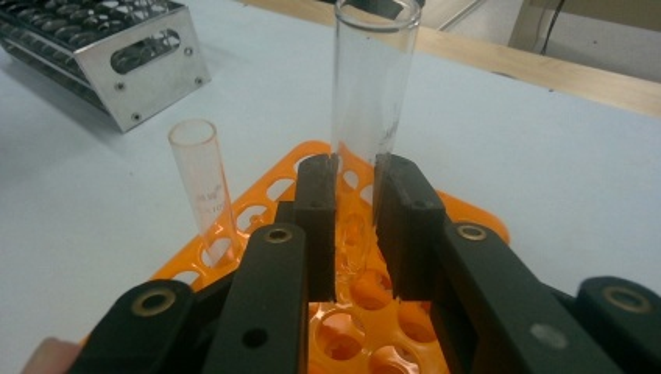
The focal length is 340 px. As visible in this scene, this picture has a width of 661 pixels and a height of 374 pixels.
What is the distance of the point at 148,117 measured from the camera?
308 mm

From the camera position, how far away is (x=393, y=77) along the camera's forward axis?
66 mm

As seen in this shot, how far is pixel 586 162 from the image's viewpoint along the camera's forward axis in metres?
0.244

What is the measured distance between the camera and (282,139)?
28.0cm

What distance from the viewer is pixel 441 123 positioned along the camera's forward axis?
283mm

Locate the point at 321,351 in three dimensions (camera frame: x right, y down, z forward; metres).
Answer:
(-0.003, 0.061, 0.124)

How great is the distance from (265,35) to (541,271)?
0.376m

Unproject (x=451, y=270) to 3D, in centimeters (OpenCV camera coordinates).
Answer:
(2.5, 1.7, 6.9)

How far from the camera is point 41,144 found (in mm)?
292

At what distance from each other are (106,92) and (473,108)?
30.5 centimetres

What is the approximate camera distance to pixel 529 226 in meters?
0.211

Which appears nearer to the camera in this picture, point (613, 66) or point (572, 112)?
point (572, 112)

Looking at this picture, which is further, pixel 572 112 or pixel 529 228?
pixel 572 112

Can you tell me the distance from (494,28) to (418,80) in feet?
6.364

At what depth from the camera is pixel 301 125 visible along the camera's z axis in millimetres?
291

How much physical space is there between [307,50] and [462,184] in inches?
9.31

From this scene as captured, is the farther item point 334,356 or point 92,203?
point 92,203
